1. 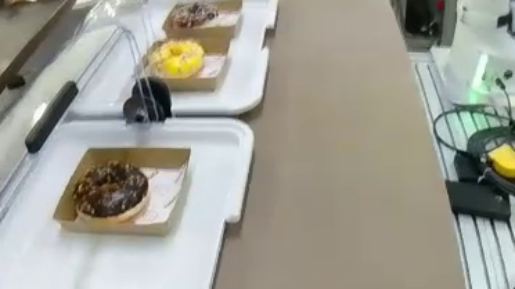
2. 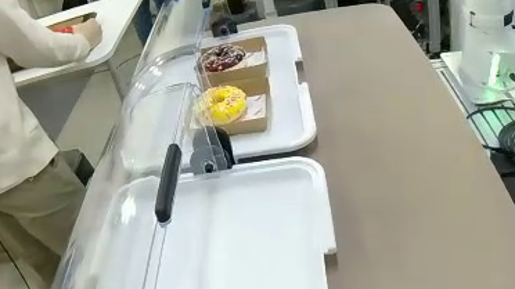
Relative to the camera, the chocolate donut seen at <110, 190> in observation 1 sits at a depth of 22.9 in.
